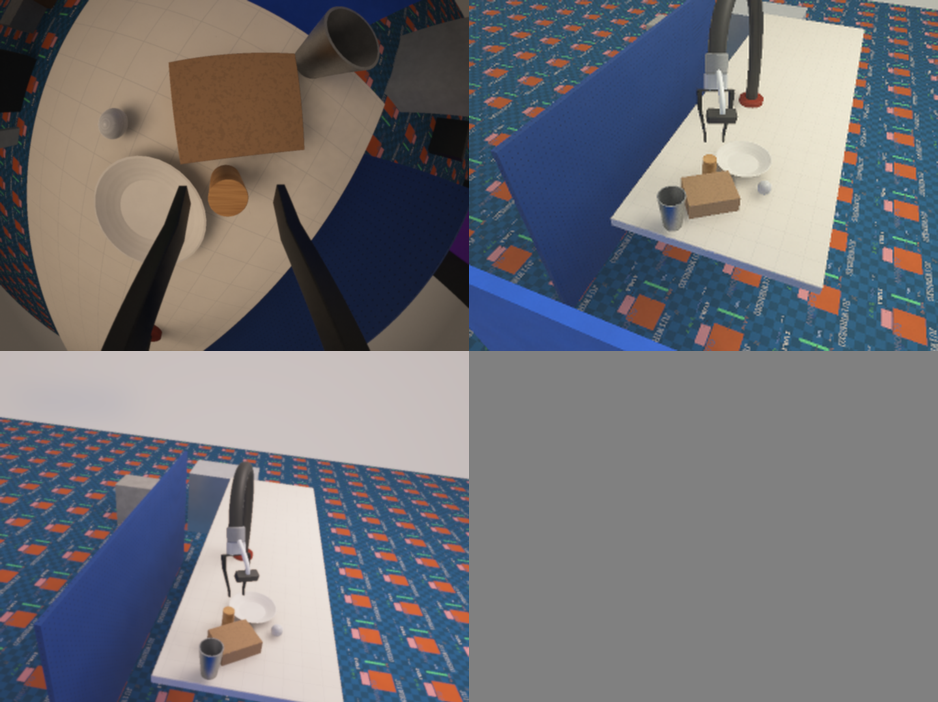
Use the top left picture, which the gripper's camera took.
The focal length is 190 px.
> How much reach is still needed along the approach axis to get level with the plate at (144, 205) in millimeters? Roughly is fine.
The plate at (144, 205) is 99 millimeters ahead.
> Moving forward 200 millimeters along where it's aimed, does the hand stay short of the cup at (345, 40)? Answer yes or no.
No
> How far must the jaws travel forward to reach the level of the ball at (112, 123) in millimeters? Roughly is fine.
It's 116 millimeters.
> how far left or right do the fingers have to go to be in line with the cylinder at (227, 191)
I need it in millimeters. Roughly is fine.
4 millimeters left, approximately.
> Along the gripper's pointing direction, would the cylinder at (227, 191) lie beyond a 160 millimeters advance? Answer yes or no.
No
